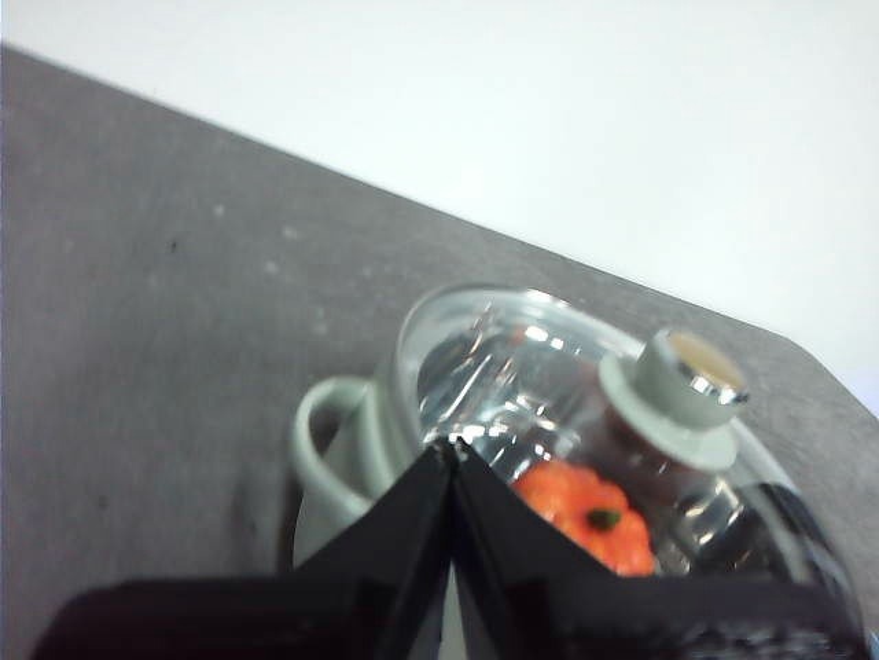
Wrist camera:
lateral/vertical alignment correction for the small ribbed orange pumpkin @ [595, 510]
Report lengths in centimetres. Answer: Roughly 6.9cm right and 11.2cm down.
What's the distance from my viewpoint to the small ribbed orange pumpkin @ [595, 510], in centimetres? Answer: Around 29.7cm.
